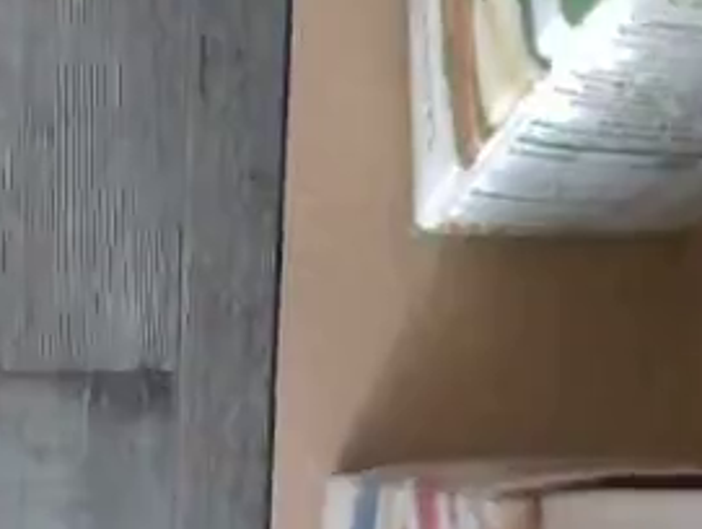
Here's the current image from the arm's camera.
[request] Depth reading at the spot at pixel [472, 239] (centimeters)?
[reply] The camera is 35.1 cm from the spot at pixel [472, 239].
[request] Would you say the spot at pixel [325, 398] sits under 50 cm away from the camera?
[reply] Yes.
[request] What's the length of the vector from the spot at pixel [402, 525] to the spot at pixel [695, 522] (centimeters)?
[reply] It comes to 7.1 cm.
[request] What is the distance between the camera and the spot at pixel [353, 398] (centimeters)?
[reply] The spot at pixel [353, 398] sits about 34.7 cm away.
